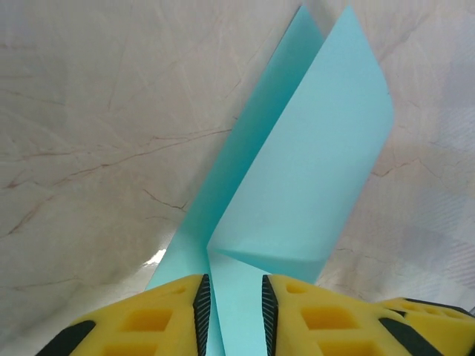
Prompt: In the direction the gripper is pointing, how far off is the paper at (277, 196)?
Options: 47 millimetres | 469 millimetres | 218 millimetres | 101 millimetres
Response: 47 millimetres

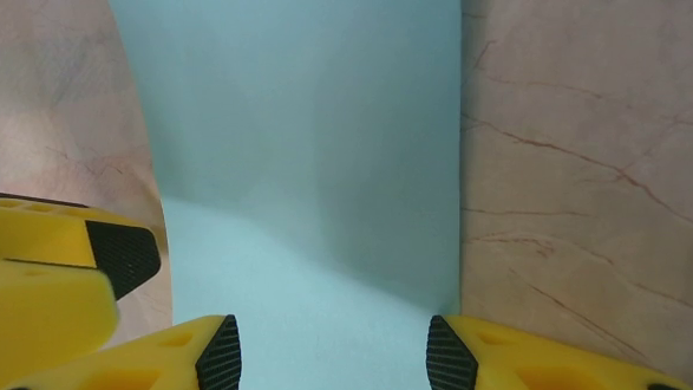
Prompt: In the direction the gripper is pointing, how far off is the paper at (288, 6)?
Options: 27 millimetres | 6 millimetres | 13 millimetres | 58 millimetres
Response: 27 millimetres

